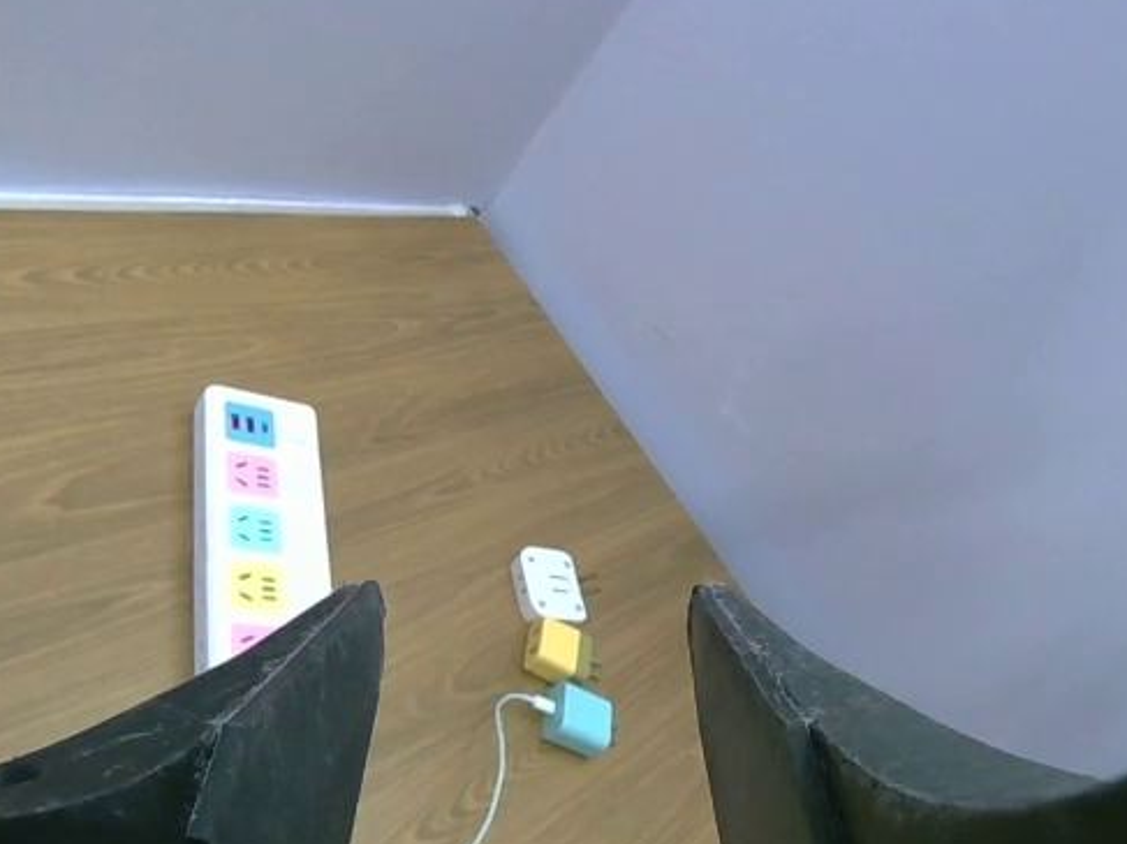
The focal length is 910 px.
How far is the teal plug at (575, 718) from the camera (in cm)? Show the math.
Real size ~ 4.7 cm
Edges: (553, 709), (612, 735)
Apparent size = sqrt((612 - 553)**2 + (735 - 709)**2) = 64 px
Distance from the camera = focal length * real size / apparent size = 910 * 4.7 / 64 = 66.8 cm
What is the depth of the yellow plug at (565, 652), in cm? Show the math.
Real size ~ 5.2 cm
Edges: (526, 652), (593, 652)
Apparent size = 593 - 526 = 67 px
Distance from the camera = focal length * real size / apparent size = 910 * 5.2 / 67 = 70.6 cm
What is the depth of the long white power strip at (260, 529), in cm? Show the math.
Real size ~ 8.0 cm
Edges: (195, 529), (325, 529)
Apparent size = 325 - 195 = 130 px
Distance from the camera = focal length * real size / apparent size = 910 * 8.0 / 130 = 56.0 cm
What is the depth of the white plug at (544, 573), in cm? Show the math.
Real size ~ 6.0 cm
Edges: (540, 548), (554, 619)
Apparent size = sqrt((554 - 540)**2 + (619 - 548)**2) = 72 px
Distance from the camera = focal length * real size / apparent size = 910 * 6.0 / 72 = 75.8 cm
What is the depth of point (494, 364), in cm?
86.1
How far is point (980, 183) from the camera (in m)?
0.721
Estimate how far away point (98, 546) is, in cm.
52.7
